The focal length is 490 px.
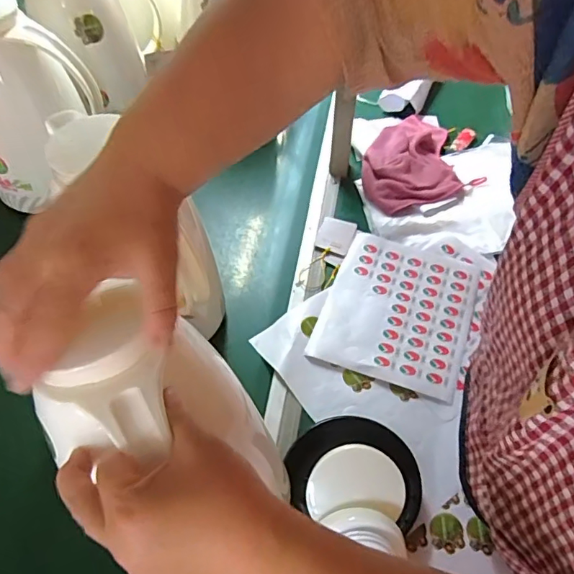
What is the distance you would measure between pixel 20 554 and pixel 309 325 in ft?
1.384

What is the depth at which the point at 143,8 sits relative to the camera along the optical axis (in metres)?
0.916

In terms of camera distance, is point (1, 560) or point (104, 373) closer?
point (104, 373)

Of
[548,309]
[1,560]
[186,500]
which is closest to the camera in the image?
[186,500]

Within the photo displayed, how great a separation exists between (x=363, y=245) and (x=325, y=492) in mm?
391

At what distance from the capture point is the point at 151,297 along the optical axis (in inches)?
11.58

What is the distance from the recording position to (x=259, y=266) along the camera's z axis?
714 millimetres

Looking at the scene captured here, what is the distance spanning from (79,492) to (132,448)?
0.121 feet

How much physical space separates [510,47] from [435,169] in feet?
1.833

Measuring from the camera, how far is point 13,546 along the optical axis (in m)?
0.549

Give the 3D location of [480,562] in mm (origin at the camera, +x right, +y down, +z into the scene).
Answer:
(190, 271, 442)

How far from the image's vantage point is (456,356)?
594mm

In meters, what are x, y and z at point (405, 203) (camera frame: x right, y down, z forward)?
(0.185, -0.124, 0.759)

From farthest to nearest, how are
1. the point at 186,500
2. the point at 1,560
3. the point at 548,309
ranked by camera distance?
the point at 1,560, the point at 548,309, the point at 186,500

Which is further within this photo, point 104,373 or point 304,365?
point 304,365

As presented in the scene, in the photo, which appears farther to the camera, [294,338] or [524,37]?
[294,338]

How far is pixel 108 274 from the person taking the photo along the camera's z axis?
28.3 cm

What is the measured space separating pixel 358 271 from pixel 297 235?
4.67 inches

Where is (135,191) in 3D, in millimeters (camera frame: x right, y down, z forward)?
(-87, -53, 297)

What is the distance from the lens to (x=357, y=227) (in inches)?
29.34

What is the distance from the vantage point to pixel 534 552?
287 millimetres

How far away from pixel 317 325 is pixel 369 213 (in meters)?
0.225

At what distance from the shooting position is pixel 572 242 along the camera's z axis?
0.260m
